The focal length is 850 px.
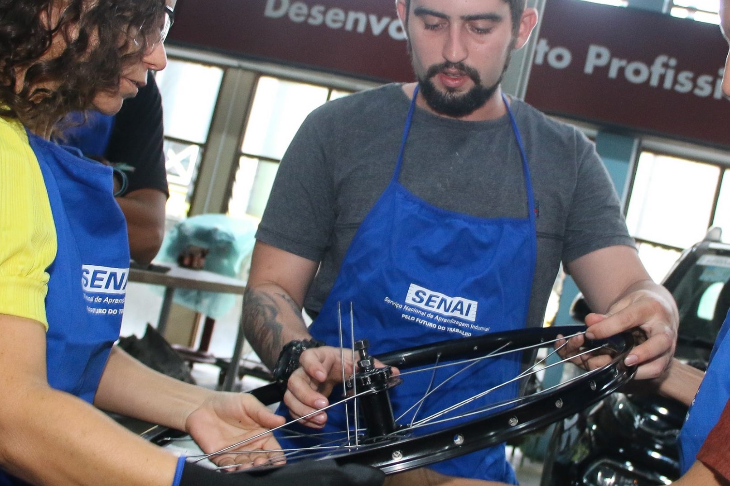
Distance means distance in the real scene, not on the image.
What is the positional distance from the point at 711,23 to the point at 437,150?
247 inches

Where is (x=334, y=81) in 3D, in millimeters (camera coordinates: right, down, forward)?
(-343, -1824, 9555)

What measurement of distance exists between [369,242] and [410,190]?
174mm

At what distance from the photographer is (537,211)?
200 centimetres

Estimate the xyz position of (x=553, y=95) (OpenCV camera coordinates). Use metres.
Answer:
(1.73, -1.36, 7.74)

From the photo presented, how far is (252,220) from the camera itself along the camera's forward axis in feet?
29.5

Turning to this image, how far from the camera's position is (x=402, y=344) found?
1874 millimetres

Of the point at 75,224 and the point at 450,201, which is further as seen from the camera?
the point at 450,201

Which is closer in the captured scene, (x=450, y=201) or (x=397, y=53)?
(x=450, y=201)

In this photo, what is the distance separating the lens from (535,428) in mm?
1181

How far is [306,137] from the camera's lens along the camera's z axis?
2.10 meters

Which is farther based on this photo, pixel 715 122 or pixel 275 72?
pixel 275 72

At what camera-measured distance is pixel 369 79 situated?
825 cm

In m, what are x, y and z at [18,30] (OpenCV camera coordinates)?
(-0.47, -0.29, 1.18)

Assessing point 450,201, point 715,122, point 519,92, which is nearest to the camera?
point 450,201

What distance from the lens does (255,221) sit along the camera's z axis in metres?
9.36

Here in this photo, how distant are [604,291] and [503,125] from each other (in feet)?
1.58

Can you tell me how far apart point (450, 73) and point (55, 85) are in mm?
1054

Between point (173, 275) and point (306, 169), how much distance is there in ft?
11.7

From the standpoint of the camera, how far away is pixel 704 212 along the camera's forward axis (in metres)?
8.98

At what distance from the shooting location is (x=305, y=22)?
8090 mm

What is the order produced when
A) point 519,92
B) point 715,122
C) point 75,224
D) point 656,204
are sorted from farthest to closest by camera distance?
point 656,204 → point 715,122 → point 519,92 → point 75,224

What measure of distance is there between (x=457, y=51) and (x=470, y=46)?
39 millimetres
